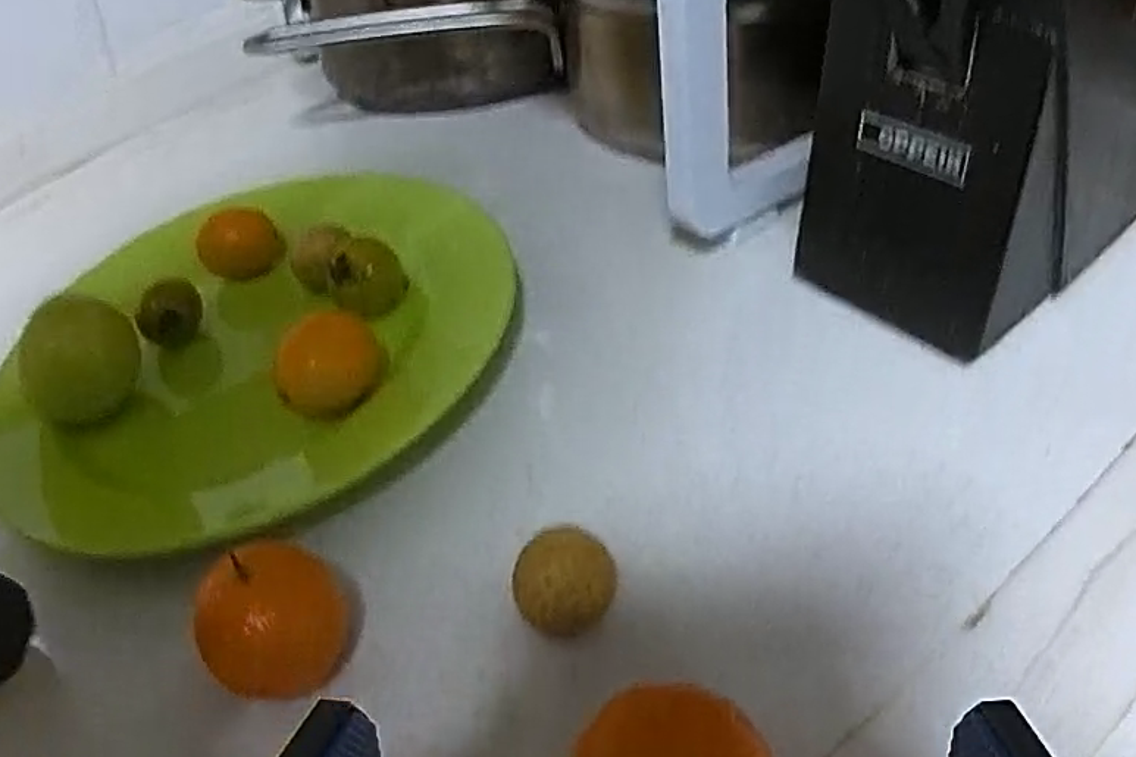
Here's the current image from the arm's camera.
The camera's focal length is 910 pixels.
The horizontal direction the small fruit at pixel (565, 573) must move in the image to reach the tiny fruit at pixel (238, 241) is left.
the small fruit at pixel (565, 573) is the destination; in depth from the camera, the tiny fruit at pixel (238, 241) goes closer
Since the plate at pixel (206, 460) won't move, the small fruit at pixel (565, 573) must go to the left in the image to meet it.
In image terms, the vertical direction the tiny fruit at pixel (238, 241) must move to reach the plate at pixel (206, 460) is down.
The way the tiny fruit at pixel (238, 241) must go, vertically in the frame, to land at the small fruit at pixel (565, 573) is down.
